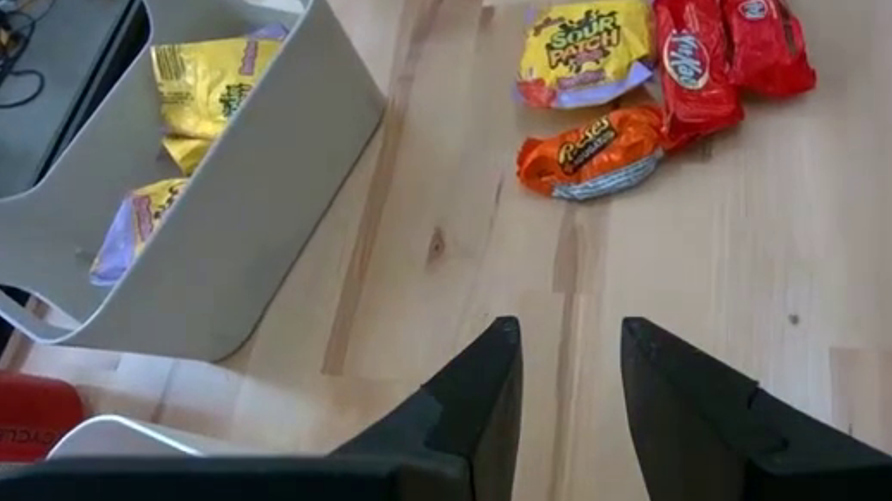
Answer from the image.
What is the full left/right, up/down, forward/back move of the jaws toward the yellow packet at (588,57), in mm? Roughly is fine.
right: 22; up: 47; forward: 196
how far is the red candy at (698,90) away from the gripper tips
Give it in mm. Roughly is fine. Leave out the unit.
181
So if I just push forward from here, do I pass within 31 mm of the orange candy wrapper at (579,166)? (yes/no)
yes
Under 300 mm from my fingertips to the white bin at (181,309)? (yes/no)
yes
Distance from the jaw tips to the orange candy wrapper at (579,166) along the approach axis, in mm? Roughly is fine. Leave out the unit.
152
